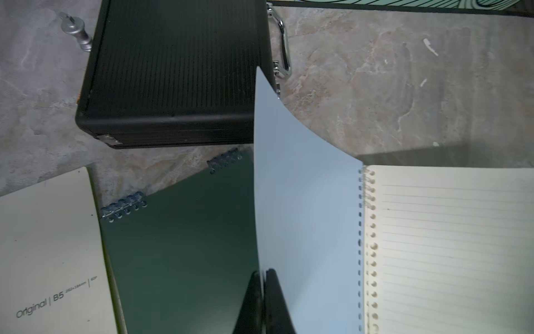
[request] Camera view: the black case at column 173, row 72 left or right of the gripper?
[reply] left
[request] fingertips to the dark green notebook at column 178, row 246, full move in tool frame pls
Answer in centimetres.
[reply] left 9.6, down 8.0, forward 9.0
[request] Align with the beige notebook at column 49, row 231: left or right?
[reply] left
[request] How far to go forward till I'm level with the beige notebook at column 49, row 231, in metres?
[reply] 0.095
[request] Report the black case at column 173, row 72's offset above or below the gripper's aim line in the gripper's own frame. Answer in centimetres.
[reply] up 8.4
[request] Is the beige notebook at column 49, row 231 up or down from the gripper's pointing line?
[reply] down
